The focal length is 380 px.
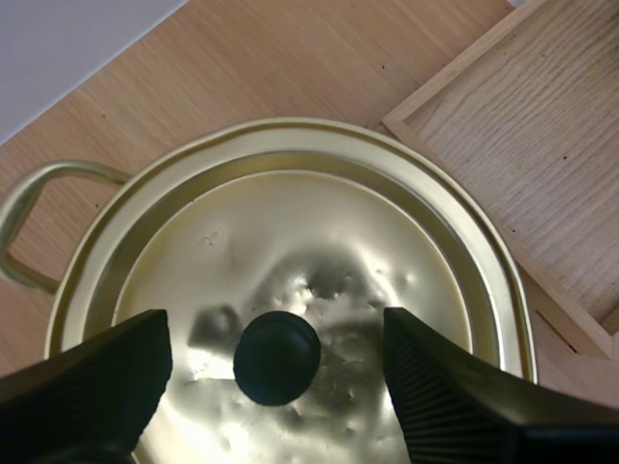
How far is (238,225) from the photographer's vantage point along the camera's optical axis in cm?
14.1

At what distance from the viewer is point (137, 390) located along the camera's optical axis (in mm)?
99

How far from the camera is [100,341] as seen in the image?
87 mm

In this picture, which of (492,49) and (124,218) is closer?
(124,218)

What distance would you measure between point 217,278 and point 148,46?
6.91 inches

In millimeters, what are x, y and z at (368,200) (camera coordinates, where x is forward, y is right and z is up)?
(141, 19, 11)

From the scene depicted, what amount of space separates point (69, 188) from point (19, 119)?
0.052 m

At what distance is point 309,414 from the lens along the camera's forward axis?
124 millimetres

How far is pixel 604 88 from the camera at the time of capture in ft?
0.691

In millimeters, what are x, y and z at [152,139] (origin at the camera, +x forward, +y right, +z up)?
(221, -97, 54)

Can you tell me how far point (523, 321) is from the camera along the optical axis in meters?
0.127

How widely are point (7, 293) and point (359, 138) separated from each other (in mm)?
212

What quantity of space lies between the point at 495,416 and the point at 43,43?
0.986 feet

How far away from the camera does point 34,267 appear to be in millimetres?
210

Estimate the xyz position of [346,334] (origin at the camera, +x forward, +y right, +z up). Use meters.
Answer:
(0.129, 0.010, -0.036)

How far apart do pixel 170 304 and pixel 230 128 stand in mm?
69

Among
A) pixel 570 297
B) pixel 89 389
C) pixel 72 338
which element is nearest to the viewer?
pixel 89 389

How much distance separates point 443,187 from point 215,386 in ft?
0.350

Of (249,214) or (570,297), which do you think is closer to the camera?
(249,214)

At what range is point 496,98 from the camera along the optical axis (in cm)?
21.1

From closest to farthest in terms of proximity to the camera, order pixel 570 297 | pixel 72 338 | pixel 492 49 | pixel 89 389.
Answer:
pixel 89 389 < pixel 72 338 < pixel 570 297 < pixel 492 49

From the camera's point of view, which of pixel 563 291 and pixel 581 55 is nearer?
pixel 563 291

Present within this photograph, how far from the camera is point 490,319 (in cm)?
13.1
